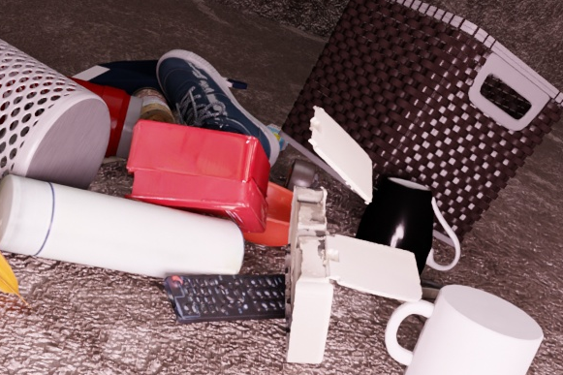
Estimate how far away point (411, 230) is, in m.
0.99
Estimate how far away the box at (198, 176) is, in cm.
89.1
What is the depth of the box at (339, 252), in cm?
75.7
